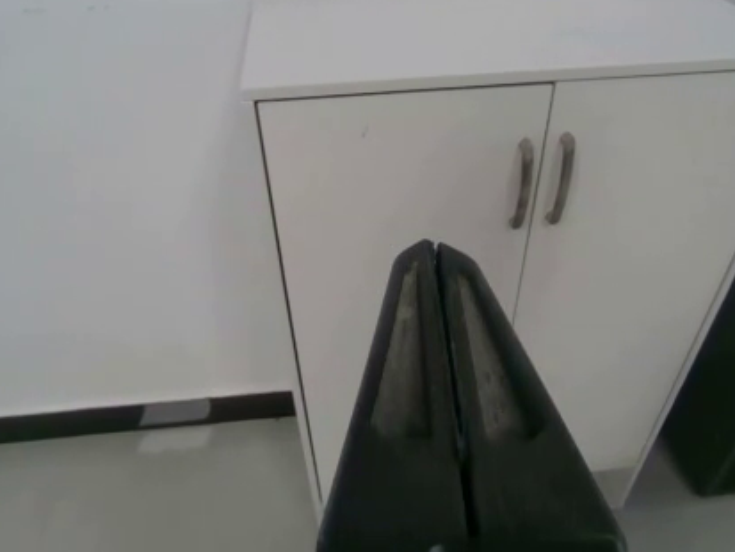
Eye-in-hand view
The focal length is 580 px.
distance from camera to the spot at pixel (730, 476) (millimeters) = 900
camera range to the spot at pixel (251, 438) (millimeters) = 1044
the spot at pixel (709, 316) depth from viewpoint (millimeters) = 655
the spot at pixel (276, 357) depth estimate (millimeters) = 988
